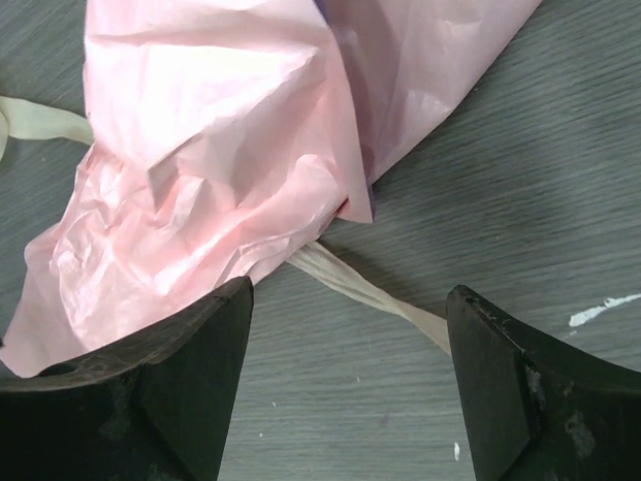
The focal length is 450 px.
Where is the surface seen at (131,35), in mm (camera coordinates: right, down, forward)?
(-54, -59, 133)

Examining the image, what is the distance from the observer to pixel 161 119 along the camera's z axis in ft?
0.469

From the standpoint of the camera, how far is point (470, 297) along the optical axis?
0.123 meters

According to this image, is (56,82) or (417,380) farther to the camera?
(56,82)

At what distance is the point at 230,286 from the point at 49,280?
5.30 inches

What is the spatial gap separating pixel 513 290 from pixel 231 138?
120 millimetres

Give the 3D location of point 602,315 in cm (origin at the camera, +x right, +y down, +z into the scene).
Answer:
(10.4, 2.8, 15.6)

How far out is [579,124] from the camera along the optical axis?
0.150 meters

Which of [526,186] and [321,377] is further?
[321,377]

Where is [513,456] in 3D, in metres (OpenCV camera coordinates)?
(0.038, 0.042, 0.084)

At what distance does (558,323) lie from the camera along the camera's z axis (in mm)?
164

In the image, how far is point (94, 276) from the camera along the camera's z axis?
0.685 feet

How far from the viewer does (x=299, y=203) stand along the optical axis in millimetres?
173

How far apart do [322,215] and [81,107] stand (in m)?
0.195

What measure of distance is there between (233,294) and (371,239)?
84 millimetres

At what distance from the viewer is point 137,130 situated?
14.7 centimetres

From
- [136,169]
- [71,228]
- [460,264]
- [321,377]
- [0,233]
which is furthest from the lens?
[0,233]

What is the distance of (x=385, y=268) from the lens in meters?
0.197

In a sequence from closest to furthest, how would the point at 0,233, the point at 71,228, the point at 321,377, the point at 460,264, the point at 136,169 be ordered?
the point at 136,169 < the point at 460,264 < the point at 71,228 < the point at 321,377 < the point at 0,233

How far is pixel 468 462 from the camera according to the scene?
19.2cm

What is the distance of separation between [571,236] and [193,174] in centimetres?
13.9

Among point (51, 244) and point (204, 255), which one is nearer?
point (204, 255)

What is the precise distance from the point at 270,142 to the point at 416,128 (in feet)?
0.171
